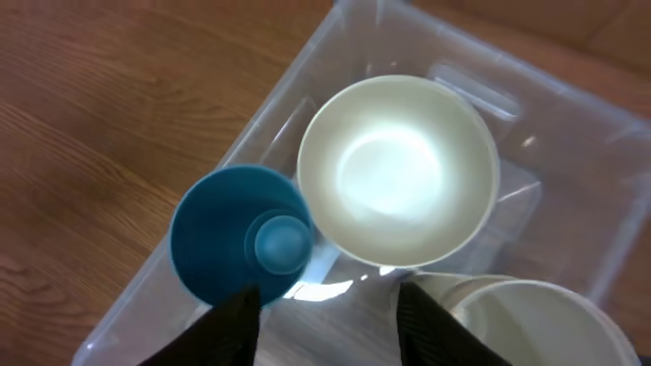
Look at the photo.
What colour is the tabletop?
Brown
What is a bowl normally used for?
Holding food
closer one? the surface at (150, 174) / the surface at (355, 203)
The surface at (355, 203) is closer to the camera.
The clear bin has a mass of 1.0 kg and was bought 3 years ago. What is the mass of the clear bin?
1.0 kg
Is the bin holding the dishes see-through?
Yes, the bin is see-through.
